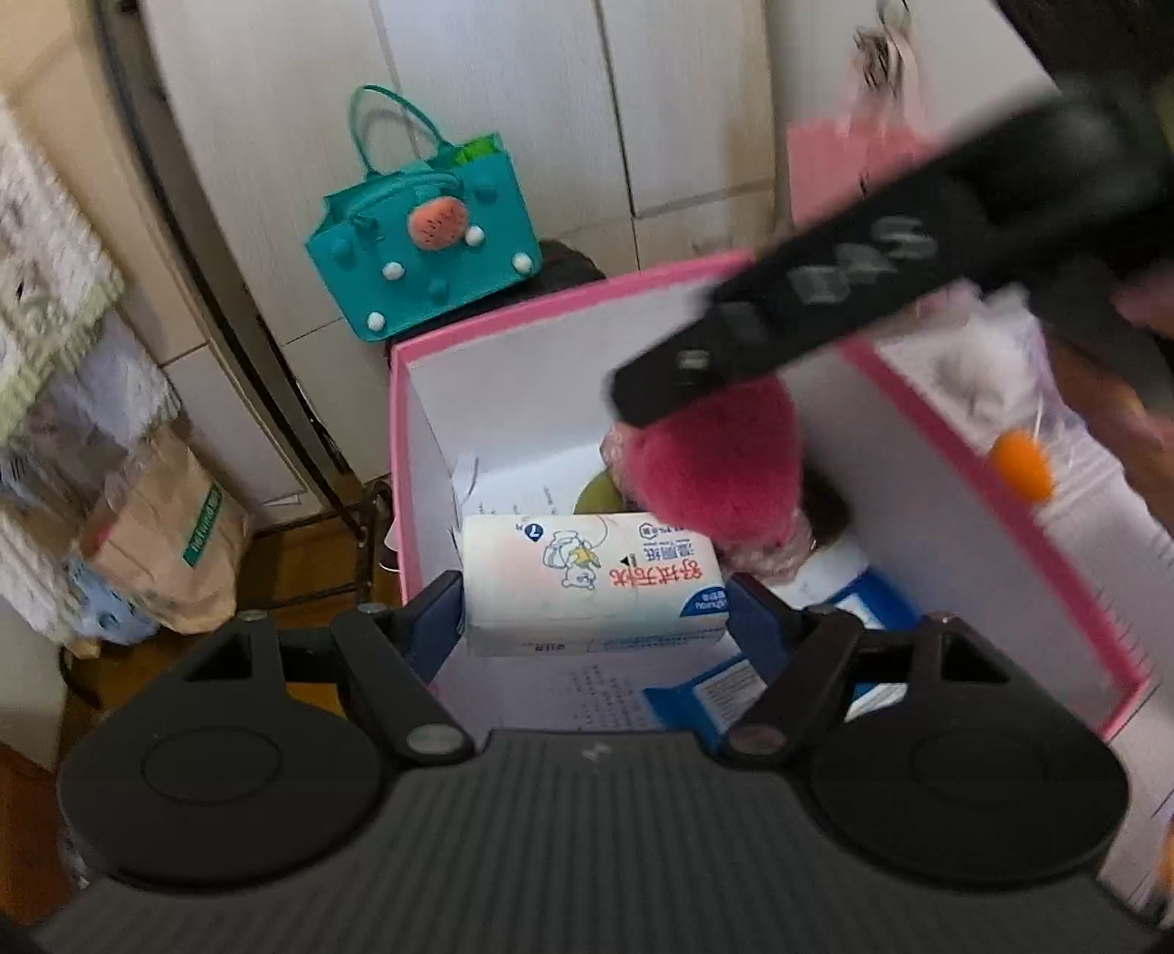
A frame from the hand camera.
End to end, the tissue pack seen at (594, 580) spans about 7.6cm.
The estimated depth of the tissue pack seen at (594, 580) from the camera is 15.5cm.
